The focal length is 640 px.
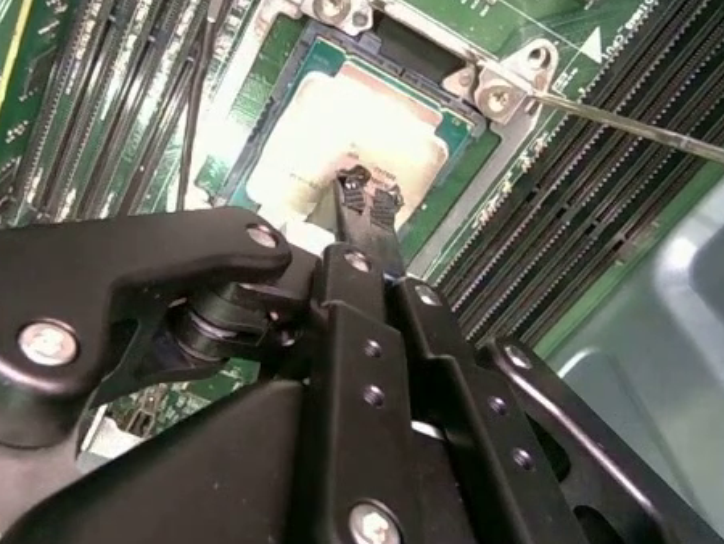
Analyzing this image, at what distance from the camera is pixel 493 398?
10.3 cm

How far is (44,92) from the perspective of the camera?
0.15 metres

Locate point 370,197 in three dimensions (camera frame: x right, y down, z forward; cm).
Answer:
(0.2, -1.8, 15.7)

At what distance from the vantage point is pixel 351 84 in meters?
0.15

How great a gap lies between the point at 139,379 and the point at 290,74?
0.09 meters

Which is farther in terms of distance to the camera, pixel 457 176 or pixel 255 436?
pixel 457 176

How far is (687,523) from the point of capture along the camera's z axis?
0.336 feet

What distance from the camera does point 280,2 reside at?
0.481 feet

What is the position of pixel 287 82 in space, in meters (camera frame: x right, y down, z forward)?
(-0.019, -0.047, 0.156)

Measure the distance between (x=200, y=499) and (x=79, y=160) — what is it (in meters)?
0.13

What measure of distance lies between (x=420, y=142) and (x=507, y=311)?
64 mm

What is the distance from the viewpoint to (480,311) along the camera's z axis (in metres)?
0.20

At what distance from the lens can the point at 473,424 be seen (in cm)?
9.4

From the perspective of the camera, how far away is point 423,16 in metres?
0.15

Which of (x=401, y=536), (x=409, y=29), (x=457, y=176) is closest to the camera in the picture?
(x=401, y=536)

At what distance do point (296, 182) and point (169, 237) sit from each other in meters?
0.07

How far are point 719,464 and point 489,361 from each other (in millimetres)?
64

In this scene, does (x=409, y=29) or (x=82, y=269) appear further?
(x=409, y=29)

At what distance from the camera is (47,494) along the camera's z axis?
0.207 ft

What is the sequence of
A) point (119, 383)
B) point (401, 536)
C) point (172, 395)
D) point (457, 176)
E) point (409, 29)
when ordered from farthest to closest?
point (172, 395)
point (457, 176)
point (409, 29)
point (119, 383)
point (401, 536)

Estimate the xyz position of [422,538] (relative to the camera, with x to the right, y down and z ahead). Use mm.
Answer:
(6, 28, 68)

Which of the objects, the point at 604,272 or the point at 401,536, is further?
the point at 604,272
